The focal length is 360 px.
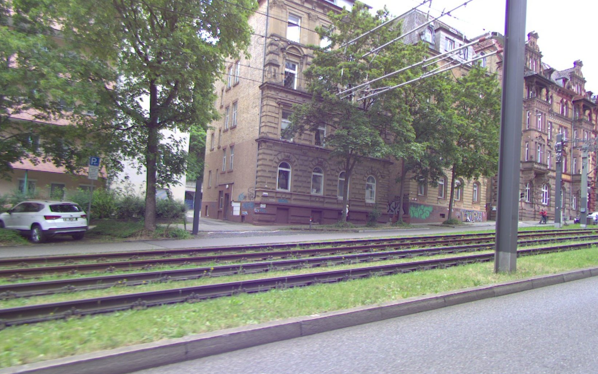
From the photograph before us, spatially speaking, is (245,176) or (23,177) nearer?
(23,177)

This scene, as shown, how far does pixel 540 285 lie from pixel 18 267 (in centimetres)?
1021

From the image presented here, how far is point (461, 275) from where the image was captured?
6768 millimetres

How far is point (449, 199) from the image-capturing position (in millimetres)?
31632

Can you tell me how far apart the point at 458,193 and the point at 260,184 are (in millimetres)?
23152

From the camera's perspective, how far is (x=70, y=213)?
1376 cm

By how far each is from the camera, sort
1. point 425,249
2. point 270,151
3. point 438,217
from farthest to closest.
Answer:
point 438,217
point 270,151
point 425,249

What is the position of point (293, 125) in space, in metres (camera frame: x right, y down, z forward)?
(-0.39, -3.81, 23.22)

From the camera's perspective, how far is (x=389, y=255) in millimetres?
9627

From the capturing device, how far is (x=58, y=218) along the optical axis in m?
13.3

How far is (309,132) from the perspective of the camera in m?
27.4

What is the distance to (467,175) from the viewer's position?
38366 millimetres

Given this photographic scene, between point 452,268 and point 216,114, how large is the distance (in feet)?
39.3

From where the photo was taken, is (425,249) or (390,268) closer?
(390,268)

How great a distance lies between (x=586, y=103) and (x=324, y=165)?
47.3 metres

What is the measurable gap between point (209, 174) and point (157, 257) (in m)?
26.0

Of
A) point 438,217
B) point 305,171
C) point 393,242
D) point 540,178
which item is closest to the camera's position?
point 393,242

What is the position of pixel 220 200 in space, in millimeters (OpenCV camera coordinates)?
(-7132, 1150, 32044)

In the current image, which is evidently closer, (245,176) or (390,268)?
(390,268)

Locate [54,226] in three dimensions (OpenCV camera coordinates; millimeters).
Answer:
(-9304, 1444, 13112)

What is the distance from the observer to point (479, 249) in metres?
11.3

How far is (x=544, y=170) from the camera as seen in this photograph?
47.6 metres

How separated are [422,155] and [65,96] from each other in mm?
21953
